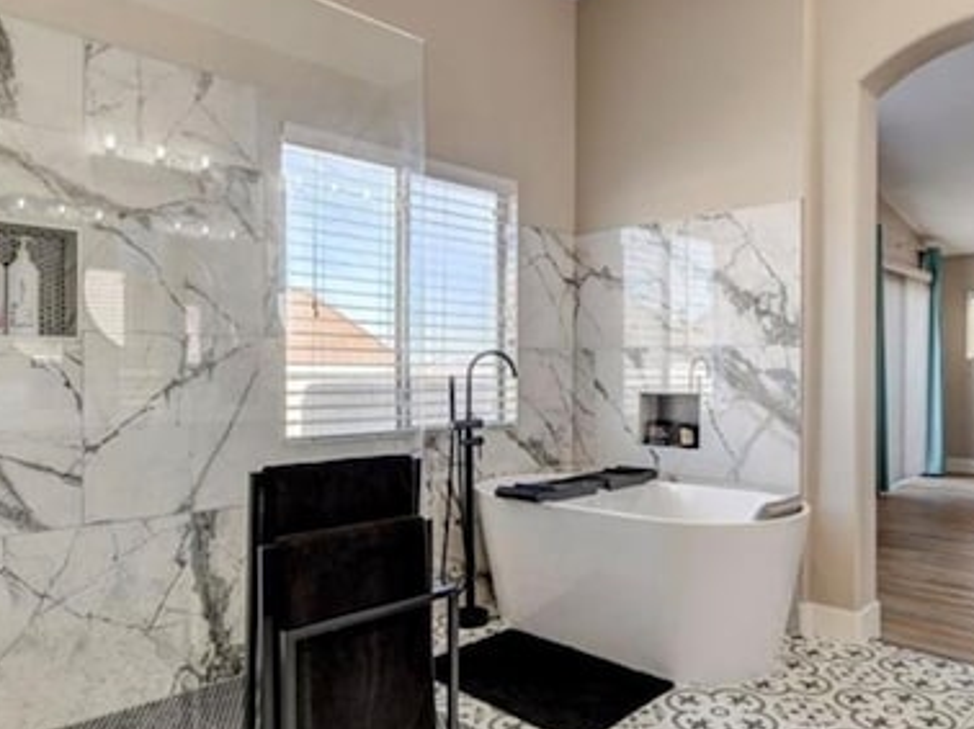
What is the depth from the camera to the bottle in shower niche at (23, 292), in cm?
218.6
